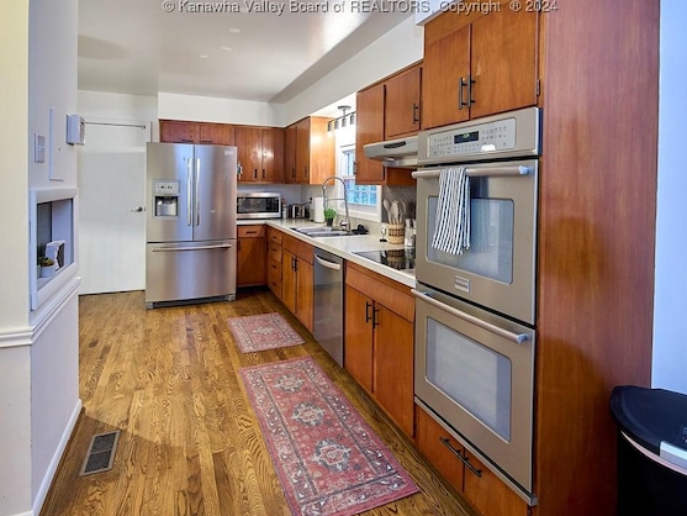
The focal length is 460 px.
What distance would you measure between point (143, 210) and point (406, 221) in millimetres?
3832

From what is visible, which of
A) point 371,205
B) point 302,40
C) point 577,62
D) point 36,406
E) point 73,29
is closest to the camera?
point 577,62

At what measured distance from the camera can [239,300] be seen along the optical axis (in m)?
5.34

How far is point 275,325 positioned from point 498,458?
306cm

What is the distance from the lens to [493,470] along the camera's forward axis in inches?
60.9

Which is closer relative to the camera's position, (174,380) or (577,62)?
(577,62)

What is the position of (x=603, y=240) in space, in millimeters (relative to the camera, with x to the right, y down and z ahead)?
(819, -56, 1408)

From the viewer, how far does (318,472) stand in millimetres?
2064

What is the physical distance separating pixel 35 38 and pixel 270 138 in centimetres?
438

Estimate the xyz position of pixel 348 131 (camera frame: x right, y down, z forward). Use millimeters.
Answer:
(56, -1363, 4931)

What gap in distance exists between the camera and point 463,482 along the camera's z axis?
1.76m

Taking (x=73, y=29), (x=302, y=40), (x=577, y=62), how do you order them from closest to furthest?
(x=577, y=62) → (x=73, y=29) → (x=302, y=40)

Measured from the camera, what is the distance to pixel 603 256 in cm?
141

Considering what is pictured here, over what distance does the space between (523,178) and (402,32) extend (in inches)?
84.9

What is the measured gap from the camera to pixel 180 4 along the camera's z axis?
2.94 m

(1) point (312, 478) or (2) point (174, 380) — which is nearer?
(1) point (312, 478)

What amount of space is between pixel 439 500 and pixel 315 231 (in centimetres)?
294

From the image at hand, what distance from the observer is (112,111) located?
18.4 feet

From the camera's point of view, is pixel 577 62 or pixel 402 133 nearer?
pixel 577 62

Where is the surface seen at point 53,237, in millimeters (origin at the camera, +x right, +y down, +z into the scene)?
(-1405, -99, 2273)

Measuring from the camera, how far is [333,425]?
248 centimetres

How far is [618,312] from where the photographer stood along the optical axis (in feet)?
4.79

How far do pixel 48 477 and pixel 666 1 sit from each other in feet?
9.53
